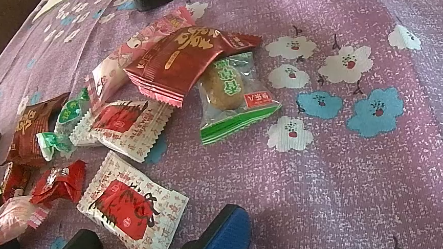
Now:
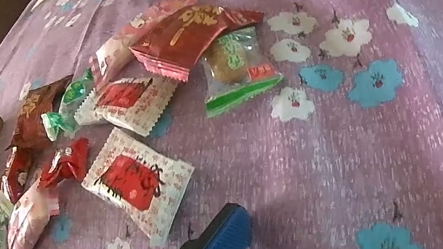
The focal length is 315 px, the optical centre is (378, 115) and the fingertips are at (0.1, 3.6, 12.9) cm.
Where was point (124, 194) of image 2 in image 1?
[118, 221]
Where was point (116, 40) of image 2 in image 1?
[113, 59]
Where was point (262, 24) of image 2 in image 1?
[259, 49]
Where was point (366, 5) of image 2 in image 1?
[367, 30]
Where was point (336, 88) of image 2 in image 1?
[335, 116]
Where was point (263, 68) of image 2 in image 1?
[260, 95]
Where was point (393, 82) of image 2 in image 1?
[393, 110]
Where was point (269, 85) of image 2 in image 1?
[266, 114]
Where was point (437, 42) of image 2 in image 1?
[439, 66]
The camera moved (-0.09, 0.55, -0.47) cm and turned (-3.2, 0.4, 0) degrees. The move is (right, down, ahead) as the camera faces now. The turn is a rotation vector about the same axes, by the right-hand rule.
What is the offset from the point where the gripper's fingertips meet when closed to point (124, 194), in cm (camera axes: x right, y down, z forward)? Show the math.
Match in image 1: (118, 221)
Lens distortion: too large to triangulate
Estimated depth ≈ 10.3 cm
Right of the camera ≈ -11.3 cm
Down from the camera ≈ 3.5 cm
Offset = (right, down, depth) - fingertips = (-11.3, 3.5, 10.3) - (0.1, 3.6, 12.9) = (-11.4, -0.1, -2.6) cm
Between the fingers? no
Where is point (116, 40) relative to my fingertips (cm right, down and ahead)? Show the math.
Match in image 1: (113, 59)
Lens distortion: noticeable, but triangulation still works here
Without the rotation = (113, 59) rotated by (3.2, -0.4, 0) degrees = (106, 40)
Shift in x = 106 - 116 = -10 px
Pixels from centre = 106 - 378 = -272 px
Depth = (focal length × move right - pixels from centre × move ahead) / shift = (315 × (-0.09) - (-272) × (-0.47)) / (-10) = (-28.35 - 127.84) / (-10) = -156.19 / (-10) = 15.6 cm
Right of the camera ≈ -17.9 cm
Down from the camera ≈ -5.2 cm
Offset = (right, down, depth) - fingertips = (-17.9, -5.2, 15.6) - (0.1, 3.6, 12.9) = (-18.0, -8.8, 2.7) cm
Between the fingers? no
